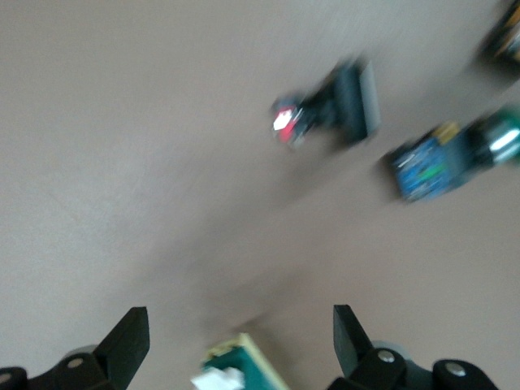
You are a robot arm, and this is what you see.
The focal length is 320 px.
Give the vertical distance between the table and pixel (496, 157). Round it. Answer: 0.03 metres.
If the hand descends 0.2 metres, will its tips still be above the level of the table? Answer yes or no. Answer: No.
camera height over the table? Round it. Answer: 0.23 metres.
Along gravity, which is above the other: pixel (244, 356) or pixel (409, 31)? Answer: Pixel (244, 356).
